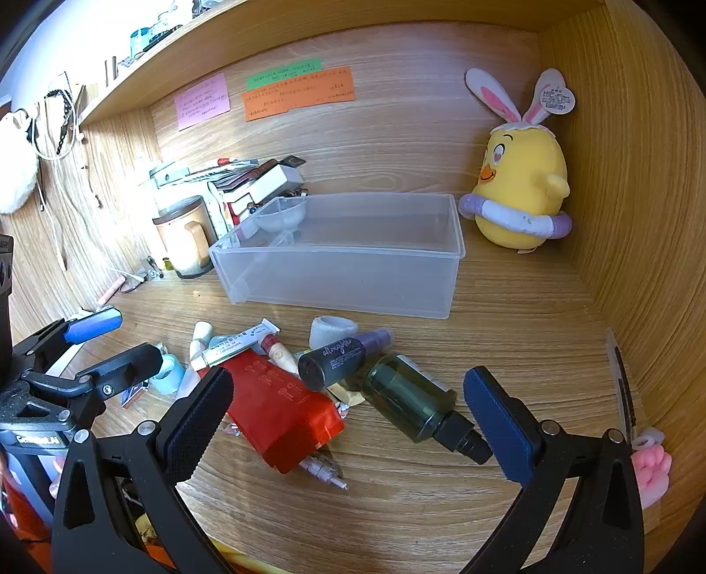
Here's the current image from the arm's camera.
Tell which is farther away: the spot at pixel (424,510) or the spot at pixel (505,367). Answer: The spot at pixel (505,367) is the farther one.
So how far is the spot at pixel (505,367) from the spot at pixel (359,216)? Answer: About 26.8 cm apart.
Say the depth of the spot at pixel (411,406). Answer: Looks like 14.8 cm.
